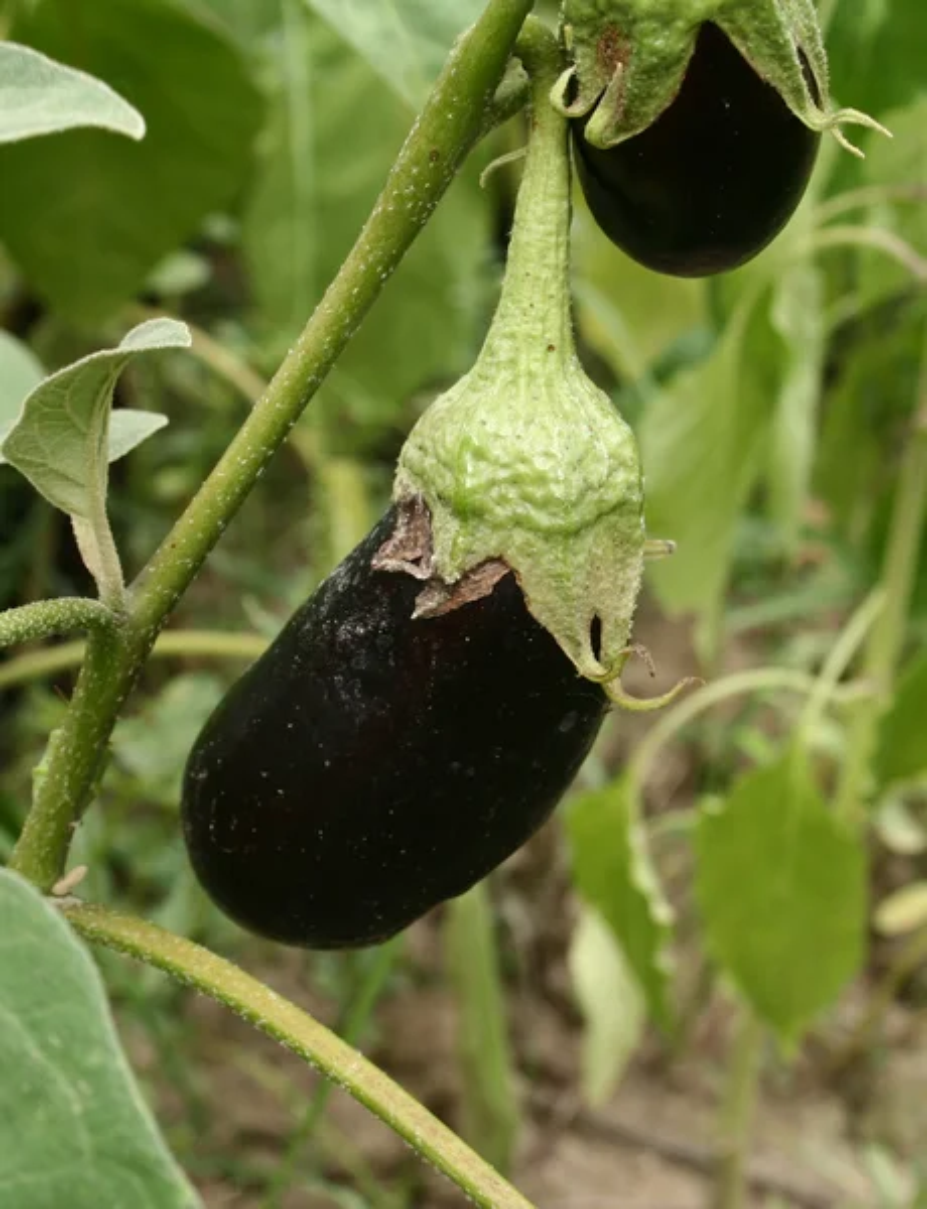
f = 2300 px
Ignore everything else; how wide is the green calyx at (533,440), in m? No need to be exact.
About 0.05 m
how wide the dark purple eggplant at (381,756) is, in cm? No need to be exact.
About 7 cm
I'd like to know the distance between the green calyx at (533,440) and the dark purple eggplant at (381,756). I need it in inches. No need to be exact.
About 3 in
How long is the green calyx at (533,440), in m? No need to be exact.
About 0.13 m
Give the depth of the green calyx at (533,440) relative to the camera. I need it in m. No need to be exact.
About 0.46 m
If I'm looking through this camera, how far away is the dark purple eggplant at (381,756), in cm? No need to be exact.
About 47 cm
